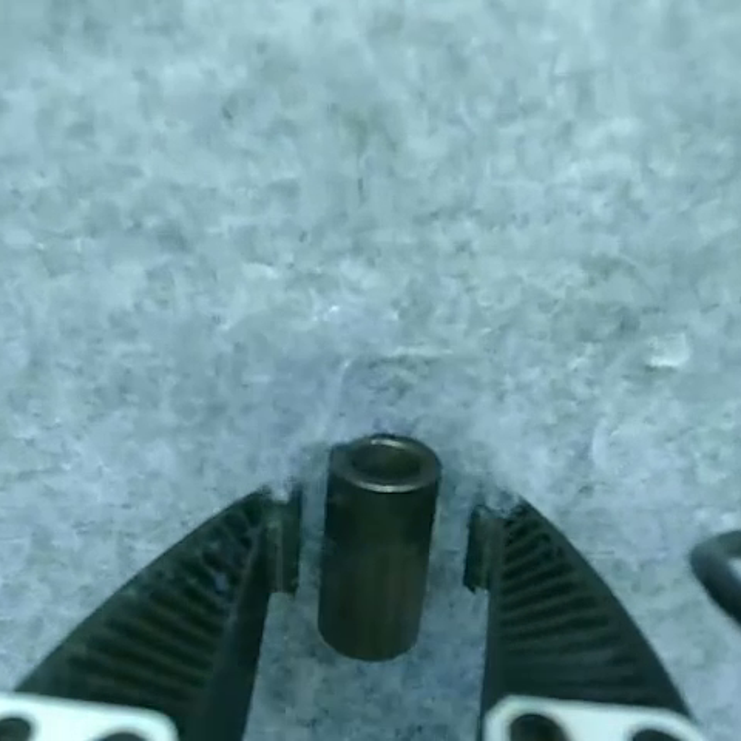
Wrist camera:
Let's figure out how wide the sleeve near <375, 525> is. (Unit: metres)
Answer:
I'd put it at 0.018 m.
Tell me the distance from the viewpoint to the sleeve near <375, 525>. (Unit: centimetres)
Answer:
The camera is 10.8 cm from the sleeve near <375, 525>.
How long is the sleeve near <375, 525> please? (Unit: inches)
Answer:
About 1.5 in.
